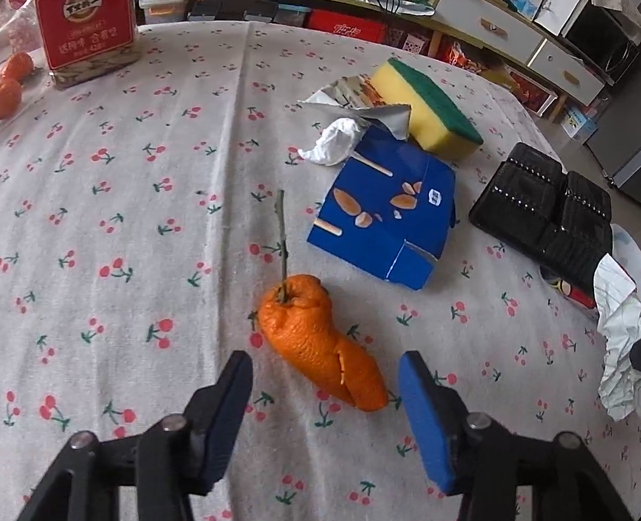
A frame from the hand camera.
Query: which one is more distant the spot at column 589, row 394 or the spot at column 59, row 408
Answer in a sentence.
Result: The spot at column 589, row 394 is deeper.
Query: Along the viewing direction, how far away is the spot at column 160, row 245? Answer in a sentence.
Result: The camera is 5.8 inches from the spot at column 160, row 245.
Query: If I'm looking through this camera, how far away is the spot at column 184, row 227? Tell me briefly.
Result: Roughly 6.1 inches.
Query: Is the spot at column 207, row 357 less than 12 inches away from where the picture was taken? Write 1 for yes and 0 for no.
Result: 1
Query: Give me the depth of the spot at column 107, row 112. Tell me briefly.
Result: About 7.3 inches.
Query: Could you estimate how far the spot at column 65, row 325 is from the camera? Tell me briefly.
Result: Maybe 4.6 inches.
